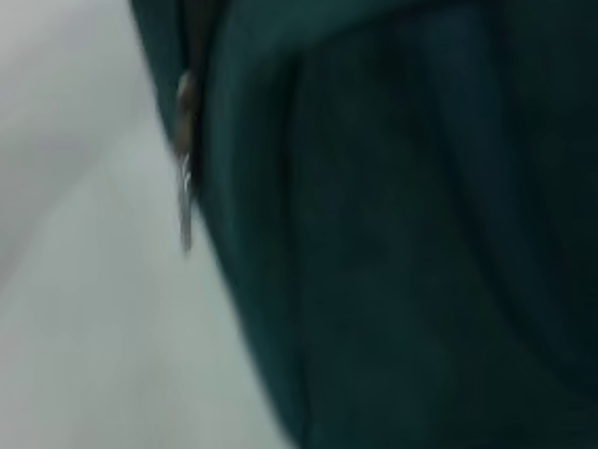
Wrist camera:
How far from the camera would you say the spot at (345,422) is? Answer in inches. Somewhere near 13.1 in.
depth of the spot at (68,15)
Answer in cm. About 55.6 cm.
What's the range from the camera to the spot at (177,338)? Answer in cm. Around 43.3 cm.
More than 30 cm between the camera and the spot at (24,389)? yes
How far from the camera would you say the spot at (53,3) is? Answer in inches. It's 22.2 in away.
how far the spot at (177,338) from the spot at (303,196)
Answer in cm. Looks like 17.7 cm.
